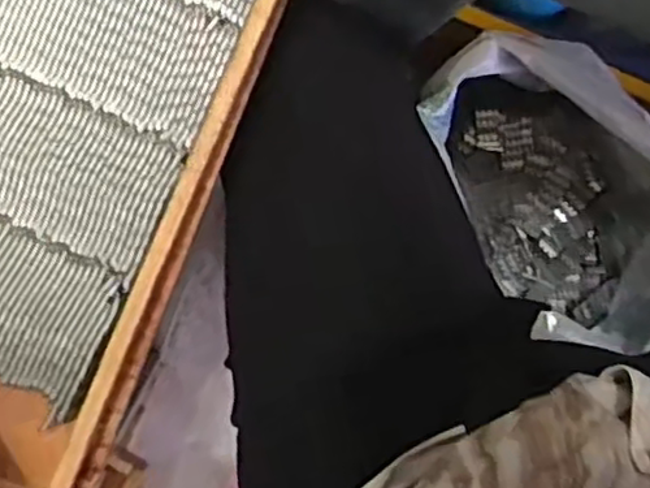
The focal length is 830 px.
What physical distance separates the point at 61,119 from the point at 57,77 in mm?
24

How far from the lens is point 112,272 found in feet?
1.620

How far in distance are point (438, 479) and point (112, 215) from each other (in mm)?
238

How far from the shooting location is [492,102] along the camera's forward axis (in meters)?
0.812

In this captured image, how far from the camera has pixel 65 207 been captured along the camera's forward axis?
490 mm

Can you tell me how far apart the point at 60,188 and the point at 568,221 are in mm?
532

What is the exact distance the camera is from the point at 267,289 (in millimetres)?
592

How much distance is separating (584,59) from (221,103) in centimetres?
35.4

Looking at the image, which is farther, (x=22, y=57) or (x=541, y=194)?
(x=541, y=194)

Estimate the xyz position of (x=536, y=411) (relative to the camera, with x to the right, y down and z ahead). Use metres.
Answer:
(0.097, 0.075, 0.388)

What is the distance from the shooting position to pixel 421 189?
62.1cm

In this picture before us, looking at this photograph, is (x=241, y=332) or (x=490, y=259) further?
(x=490, y=259)

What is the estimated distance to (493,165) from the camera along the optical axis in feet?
2.720

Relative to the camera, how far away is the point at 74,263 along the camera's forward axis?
1.616ft

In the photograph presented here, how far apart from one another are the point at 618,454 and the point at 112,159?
1.025ft

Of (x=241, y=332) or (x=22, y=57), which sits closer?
(x=22, y=57)

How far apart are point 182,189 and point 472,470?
22.8cm

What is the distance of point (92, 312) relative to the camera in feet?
1.627

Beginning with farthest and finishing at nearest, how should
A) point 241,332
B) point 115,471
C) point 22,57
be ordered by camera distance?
point 115,471 → point 241,332 → point 22,57

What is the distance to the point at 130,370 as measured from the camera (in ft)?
1.727

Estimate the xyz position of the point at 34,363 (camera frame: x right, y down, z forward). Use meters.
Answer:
(-0.165, 0.065, 0.496)

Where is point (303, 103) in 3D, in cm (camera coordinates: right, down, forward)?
(-1.5, -10.5, 60.5)

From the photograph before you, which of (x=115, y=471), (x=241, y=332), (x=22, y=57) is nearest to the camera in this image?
(x=22, y=57)
